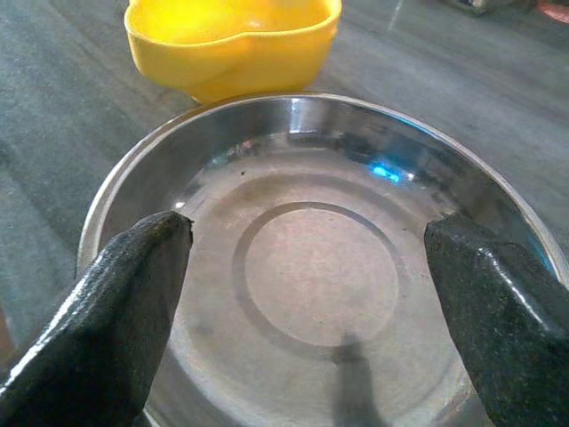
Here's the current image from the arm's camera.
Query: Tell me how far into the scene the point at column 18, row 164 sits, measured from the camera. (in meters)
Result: 0.17 meters
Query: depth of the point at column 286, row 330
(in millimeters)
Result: 132 millimeters
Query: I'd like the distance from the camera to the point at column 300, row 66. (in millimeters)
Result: 174 millimeters
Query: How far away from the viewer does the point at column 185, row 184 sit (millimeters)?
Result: 166 millimeters
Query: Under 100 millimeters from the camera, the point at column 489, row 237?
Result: Yes
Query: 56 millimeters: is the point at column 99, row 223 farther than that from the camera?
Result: Yes
